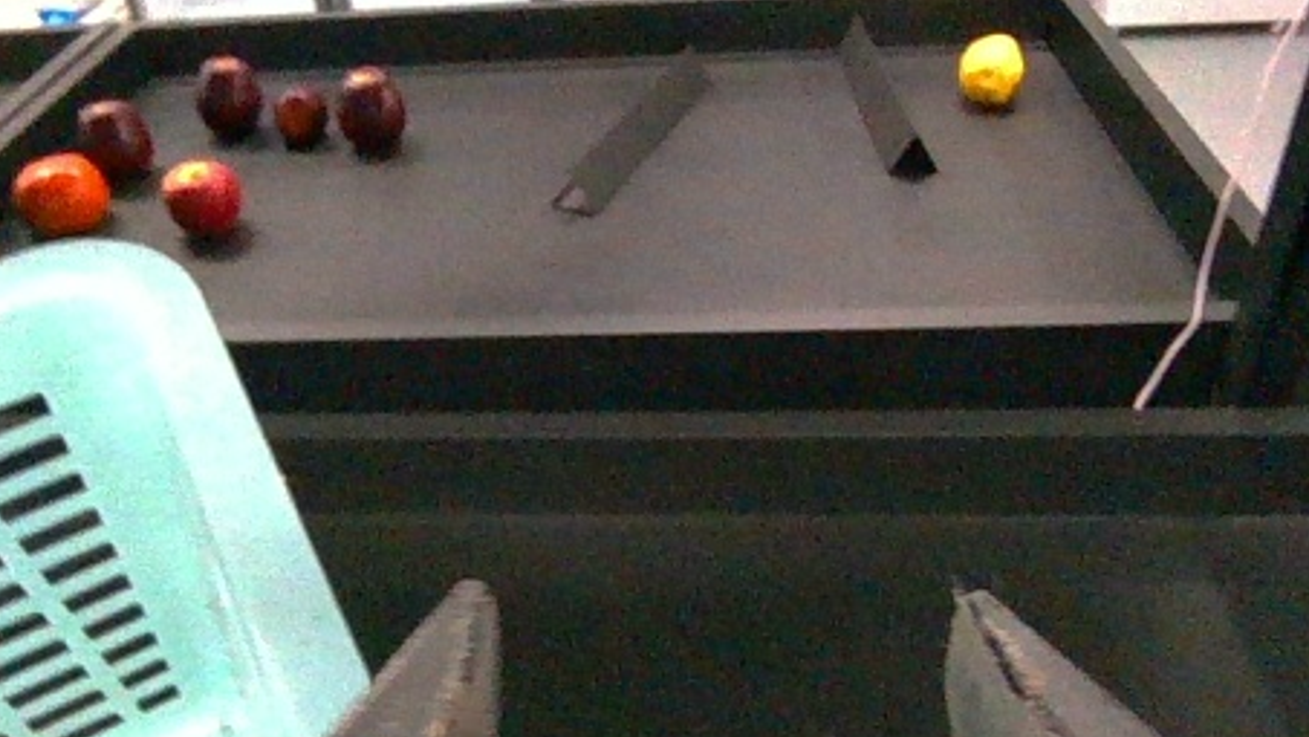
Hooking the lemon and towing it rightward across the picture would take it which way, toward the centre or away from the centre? away from the centre
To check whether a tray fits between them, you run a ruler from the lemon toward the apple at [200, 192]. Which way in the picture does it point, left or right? left
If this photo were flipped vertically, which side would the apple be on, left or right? left
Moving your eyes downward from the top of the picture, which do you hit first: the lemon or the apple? the lemon
